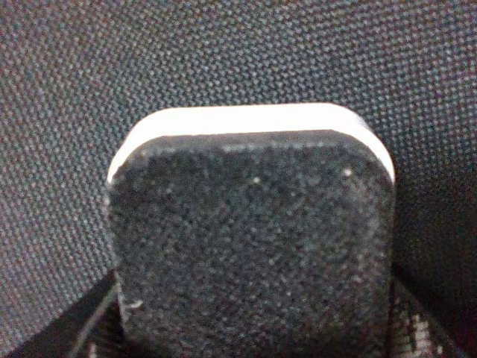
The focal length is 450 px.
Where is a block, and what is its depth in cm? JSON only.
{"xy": [253, 224], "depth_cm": 8.7}
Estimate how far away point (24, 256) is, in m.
0.125
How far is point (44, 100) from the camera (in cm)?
11.3
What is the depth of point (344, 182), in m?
0.083
